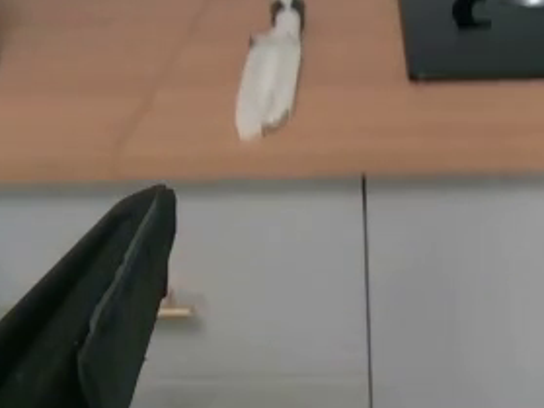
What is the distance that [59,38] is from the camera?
60.5cm

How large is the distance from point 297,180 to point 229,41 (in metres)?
0.191

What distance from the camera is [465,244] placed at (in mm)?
447

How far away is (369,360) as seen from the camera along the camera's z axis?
54.6 centimetres

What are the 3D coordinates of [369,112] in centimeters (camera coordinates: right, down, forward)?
(6.8, -6.3, 43.5)

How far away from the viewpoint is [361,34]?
546mm

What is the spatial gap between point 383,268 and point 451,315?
0.263ft

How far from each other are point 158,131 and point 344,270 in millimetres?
166

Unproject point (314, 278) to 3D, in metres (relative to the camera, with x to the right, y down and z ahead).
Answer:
(0.034, 0.057, 0.484)

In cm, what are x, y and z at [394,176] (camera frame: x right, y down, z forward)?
(8.1, -1.7, 40.8)

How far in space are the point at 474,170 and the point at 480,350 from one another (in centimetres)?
21.0

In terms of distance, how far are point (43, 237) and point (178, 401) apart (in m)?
0.220

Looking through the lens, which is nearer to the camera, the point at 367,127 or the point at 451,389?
the point at 367,127

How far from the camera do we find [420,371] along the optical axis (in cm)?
55.2

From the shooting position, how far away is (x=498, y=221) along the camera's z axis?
1.401ft

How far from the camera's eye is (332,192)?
1.395 ft

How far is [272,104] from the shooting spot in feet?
1.437

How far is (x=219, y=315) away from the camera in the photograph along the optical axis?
1.718ft

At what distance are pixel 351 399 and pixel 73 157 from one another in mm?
332
